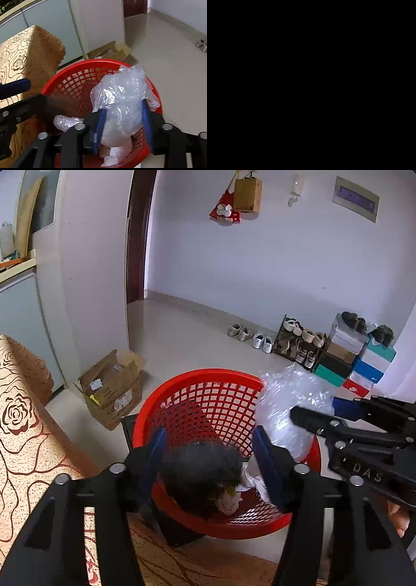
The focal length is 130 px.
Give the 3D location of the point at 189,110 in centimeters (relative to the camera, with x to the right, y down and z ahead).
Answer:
(61.1, 21.2, 75.0)

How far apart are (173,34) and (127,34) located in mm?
604

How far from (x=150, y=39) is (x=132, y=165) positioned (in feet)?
4.776

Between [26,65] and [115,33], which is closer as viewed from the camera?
[26,65]

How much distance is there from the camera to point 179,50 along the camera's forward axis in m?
1.137

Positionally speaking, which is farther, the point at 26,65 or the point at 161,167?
the point at 161,167

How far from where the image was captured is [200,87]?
834 millimetres

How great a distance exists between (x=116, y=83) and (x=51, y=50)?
1.833 ft

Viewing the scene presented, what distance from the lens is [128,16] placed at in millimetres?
1811

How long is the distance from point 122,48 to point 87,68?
743 mm

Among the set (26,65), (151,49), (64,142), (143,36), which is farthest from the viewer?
(143,36)

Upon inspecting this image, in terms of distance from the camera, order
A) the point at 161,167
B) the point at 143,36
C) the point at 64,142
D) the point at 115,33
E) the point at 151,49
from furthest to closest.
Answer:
1. the point at 143,36
2. the point at 151,49
3. the point at 115,33
4. the point at 161,167
5. the point at 64,142

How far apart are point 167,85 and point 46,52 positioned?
0.889 metres

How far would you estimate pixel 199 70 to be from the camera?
3.070 feet

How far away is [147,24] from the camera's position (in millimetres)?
1579

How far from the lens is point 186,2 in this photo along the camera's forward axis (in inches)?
43.56

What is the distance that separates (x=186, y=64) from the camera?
1011 mm

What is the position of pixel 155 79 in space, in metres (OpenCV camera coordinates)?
(0.427, -0.031, 0.976)

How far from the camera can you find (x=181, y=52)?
3.667ft

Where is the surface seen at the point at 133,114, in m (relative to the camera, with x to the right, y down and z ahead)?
(0.025, 0.027, 0.103)

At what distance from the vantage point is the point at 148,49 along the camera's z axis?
1.227 m

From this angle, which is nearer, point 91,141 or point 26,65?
point 91,141

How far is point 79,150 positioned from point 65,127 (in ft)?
0.238
